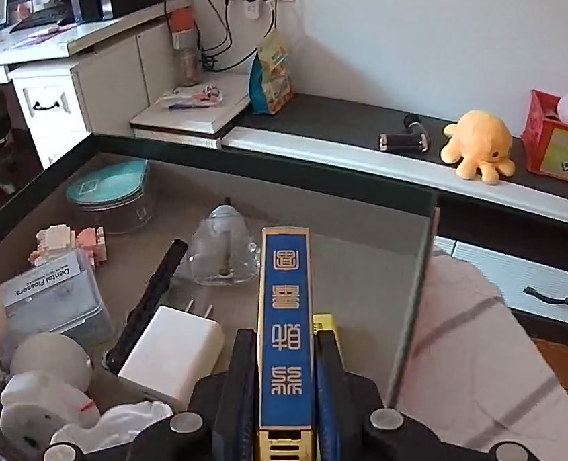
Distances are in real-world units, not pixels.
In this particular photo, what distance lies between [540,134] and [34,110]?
1.39m

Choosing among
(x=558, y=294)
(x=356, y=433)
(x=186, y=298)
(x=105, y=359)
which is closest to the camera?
(x=356, y=433)

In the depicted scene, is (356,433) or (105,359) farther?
(105,359)

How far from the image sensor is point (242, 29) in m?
1.22

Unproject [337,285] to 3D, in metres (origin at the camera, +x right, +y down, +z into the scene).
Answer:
(0.034, 0.035, 0.262)

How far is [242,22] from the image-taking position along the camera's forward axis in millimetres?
1205

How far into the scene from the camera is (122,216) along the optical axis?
0.957 ft

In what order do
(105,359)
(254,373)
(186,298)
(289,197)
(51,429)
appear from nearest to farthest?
(254,373), (51,429), (105,359), (186,298), (289,197)

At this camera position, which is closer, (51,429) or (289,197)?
(51,429)

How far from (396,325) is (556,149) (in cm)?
93.8

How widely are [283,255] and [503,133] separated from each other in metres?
0.95

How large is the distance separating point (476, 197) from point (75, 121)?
1031 millimetres

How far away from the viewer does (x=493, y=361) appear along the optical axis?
0.21m

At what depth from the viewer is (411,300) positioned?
0.785ft

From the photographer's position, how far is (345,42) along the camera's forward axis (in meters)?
1.15

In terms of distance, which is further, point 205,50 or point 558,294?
point 205,50

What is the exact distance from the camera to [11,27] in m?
1.38

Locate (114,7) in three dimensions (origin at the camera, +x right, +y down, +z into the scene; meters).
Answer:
(-0.477, -0.633, 0.981)

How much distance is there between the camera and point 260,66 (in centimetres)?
108.9

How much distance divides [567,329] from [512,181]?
1.568 feet

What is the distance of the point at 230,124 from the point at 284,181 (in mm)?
889

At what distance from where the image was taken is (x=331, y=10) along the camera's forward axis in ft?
3.60

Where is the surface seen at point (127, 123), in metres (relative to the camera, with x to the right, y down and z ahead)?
(-0.462, -0.317, 1.138)
